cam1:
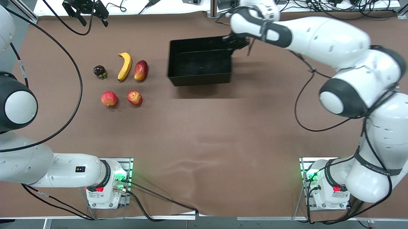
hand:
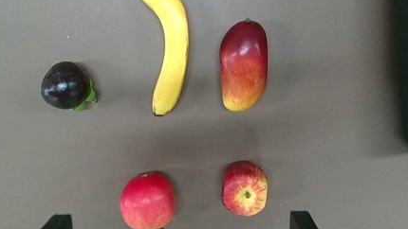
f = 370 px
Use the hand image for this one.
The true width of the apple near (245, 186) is six centimetres.
